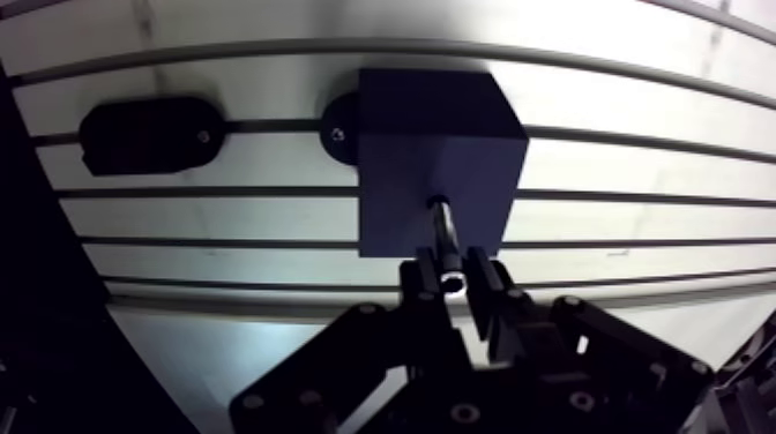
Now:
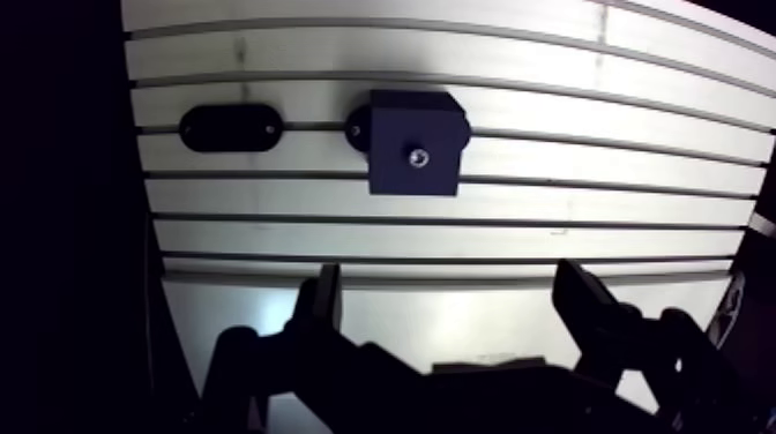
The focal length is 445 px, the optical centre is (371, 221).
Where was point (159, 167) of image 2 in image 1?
[71, 186]
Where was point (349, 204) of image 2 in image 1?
[334, 227]
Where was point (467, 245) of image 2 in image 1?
hidden
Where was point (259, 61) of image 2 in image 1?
[174, 33]
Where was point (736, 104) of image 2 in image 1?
out of view
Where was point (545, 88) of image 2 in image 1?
[633, 69]
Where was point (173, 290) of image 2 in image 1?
[126, 320]
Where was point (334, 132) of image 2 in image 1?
[304, 132]
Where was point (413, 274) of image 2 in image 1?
hidden
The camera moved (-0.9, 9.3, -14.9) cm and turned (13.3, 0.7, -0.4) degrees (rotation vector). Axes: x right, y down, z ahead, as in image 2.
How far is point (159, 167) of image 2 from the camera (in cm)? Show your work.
In image 1: (71, 186)
Lens distortion: too large to triangulate
Estimated depth ≈ 42.7 cm
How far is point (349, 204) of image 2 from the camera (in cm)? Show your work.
In image 1: (334, 227)
Lens distortion: small
Without the rotation = (334, 227) rotated by (-13.3, -0.7, 0.4) degrees = (327, 332)
Disparity in y = 332 - 204 = 128 px
Pixels from centre = 332 - 221 = 111 px
Depth = (focal length · move down - pixels from centre · move ahead) / disparity = (445 · 9.3 - 111 · (-14.9)) / 128 = (4138.5 - (-1653.9)) / 128 = 5792.4 / 128 = 45.3 cm
